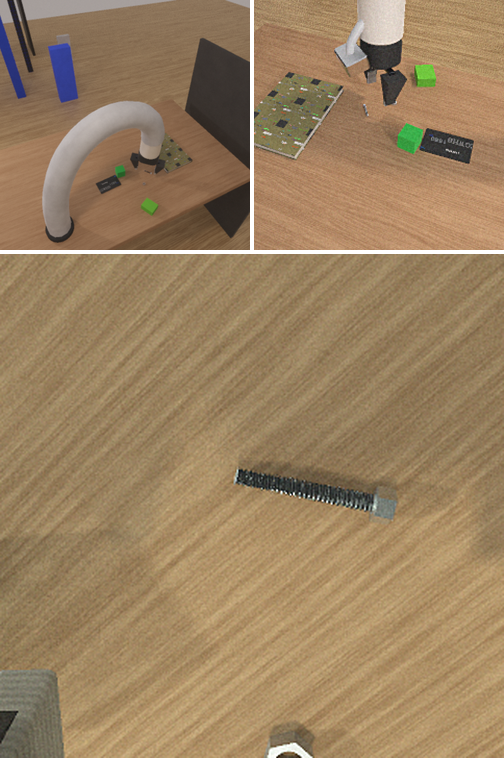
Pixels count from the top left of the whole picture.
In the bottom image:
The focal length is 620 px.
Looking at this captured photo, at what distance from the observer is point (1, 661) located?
0.13 metres

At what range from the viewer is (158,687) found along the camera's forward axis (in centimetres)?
13.4

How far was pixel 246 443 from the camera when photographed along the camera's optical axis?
124 millimetres

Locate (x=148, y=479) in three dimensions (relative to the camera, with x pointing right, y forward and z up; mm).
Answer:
(-21, 125, 5)

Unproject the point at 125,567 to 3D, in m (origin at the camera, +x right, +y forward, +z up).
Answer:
(-0.027, 0.129, -0.013)

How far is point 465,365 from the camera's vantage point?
121 millimetres

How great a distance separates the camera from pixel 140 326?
0.392 feet

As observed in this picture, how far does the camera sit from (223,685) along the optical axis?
134mm

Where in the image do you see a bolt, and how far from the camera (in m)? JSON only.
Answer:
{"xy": [328, 494], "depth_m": 0.121}

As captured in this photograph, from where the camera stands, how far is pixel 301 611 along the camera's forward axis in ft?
0.43

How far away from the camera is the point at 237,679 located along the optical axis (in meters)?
0.13
